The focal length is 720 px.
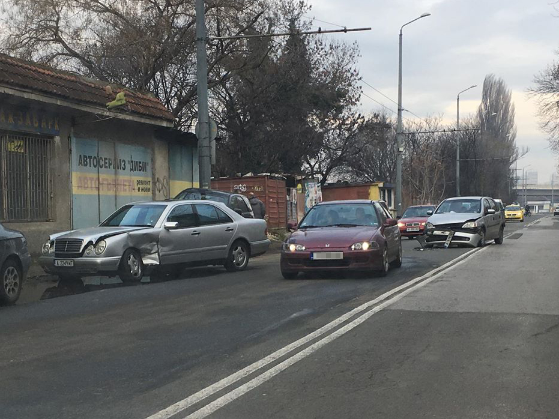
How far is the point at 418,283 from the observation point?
11.7 metres

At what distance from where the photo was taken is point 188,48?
103 ft

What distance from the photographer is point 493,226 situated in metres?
22.2

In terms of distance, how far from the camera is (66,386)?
214 inches

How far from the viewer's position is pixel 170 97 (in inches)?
1391

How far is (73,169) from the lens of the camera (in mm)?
18154

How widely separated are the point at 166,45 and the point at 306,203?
1252cm

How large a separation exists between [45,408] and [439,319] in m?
4.79

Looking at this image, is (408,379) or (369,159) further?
(369,159)

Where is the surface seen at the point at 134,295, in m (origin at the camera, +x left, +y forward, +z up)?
(2.18, 10.82, -1.29)

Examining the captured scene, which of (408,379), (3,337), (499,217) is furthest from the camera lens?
(499,217)

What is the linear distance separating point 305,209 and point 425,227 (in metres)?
18.4

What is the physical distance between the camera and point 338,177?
7300 cm

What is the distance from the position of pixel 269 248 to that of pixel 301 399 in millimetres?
18576

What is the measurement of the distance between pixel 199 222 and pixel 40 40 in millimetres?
19957

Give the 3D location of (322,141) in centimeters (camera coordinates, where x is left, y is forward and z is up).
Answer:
(-267, 4444, 417)

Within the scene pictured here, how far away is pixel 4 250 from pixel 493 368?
272 inches

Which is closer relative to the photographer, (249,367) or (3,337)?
(249,367)

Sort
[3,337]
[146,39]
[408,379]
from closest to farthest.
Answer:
[408,379], [3,337], [146,39]

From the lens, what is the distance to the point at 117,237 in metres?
12.3

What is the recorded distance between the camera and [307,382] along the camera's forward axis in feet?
17.9

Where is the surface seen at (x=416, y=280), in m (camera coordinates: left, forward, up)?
(-2.33, 12.21, -1.20)
